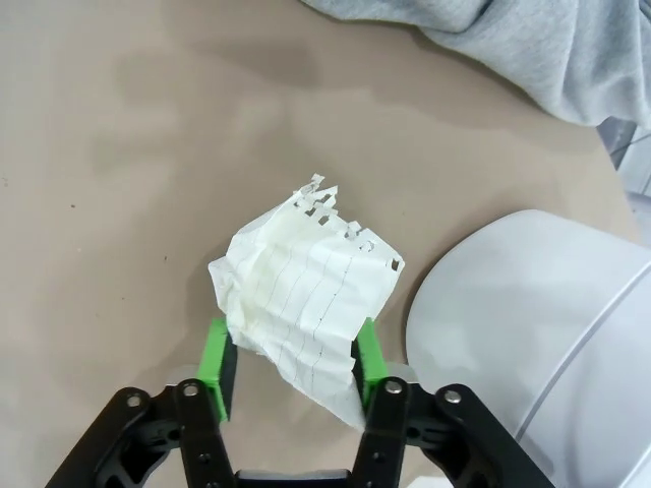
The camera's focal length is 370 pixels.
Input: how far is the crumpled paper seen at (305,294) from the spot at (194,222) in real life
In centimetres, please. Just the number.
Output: 5.5
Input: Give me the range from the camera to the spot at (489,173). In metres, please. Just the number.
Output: 0.178
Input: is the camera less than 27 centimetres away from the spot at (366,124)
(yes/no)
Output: yes
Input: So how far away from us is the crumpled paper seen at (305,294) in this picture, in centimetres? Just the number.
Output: 12.6
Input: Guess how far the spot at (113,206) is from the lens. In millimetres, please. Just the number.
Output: 129
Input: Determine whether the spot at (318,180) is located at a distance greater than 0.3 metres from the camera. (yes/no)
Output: no
